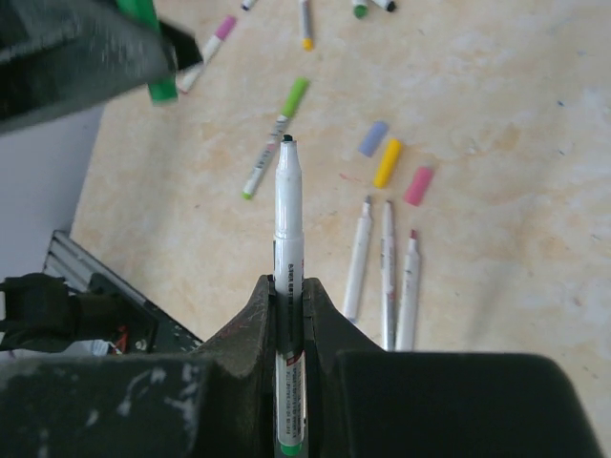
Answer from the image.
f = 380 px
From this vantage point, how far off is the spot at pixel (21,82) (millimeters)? Roughly 146 millimeters
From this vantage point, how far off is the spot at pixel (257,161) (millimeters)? Roughly 416 millimeters
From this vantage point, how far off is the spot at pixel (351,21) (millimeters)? Roughly 368 millimeters
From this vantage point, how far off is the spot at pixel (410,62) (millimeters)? Roughly 324 millimeters
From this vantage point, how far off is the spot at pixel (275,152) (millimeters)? Roughly 407 millimeters
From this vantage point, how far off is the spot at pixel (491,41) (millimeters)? Roughly 286 millimeters
